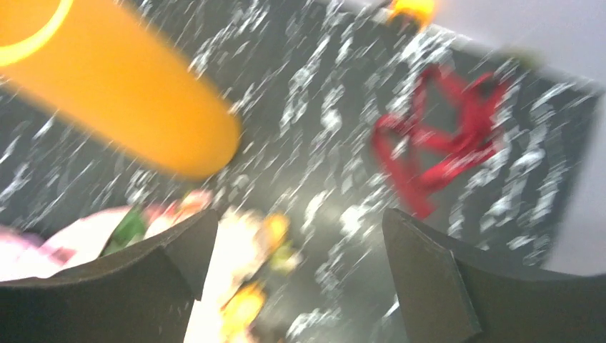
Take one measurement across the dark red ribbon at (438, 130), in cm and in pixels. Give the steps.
Physical span ≈ 20.4 cm
Opposite edges: (389, 177), (495, 78)
Span in pixels = √((495 - 389)² + (177 - 78)²) = 145 px
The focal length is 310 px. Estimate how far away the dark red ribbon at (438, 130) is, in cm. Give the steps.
Depth = focal length × physical span / span in pixels = 310 × 20.4 / 145 = 43.6 cm
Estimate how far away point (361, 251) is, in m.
0.40
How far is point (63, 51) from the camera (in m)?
0.18
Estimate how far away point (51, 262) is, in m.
0.37
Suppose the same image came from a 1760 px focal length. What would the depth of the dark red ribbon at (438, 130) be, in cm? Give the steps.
Depth = focal length × physical span / span in pixels = 1760 × 20.4 / 145 = 247.6 cm
